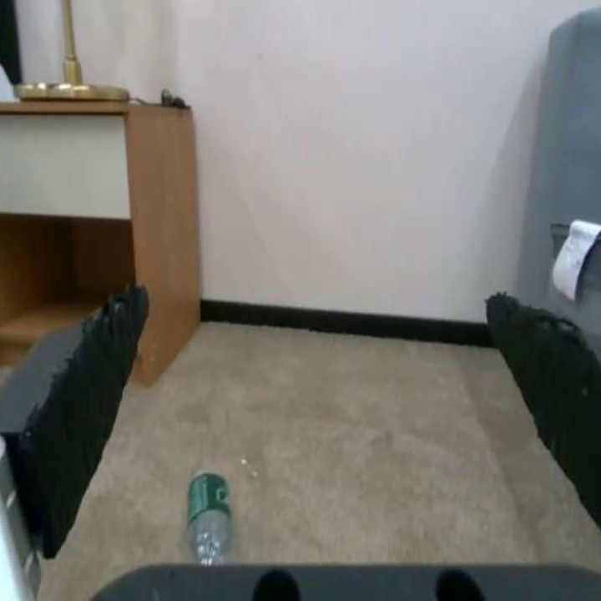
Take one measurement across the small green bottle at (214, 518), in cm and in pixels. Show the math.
Physical span ≈ 5.5 cm
Edges: (187, 518), (230, 518)
Span in the image = 230 − 187 = 43 px
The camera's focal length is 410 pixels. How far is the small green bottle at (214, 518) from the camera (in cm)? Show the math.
Depth = focal length × physical span / span in the image = 410 × 5.5 / 43 = 52.4 cm
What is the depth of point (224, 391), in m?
0.868
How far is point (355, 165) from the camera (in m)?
1.020
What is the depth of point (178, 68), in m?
1.052
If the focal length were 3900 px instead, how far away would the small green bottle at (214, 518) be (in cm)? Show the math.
Depth = focal length × physical span / span in the image = 3900 × 5.5 / 43 = 498.8 cm
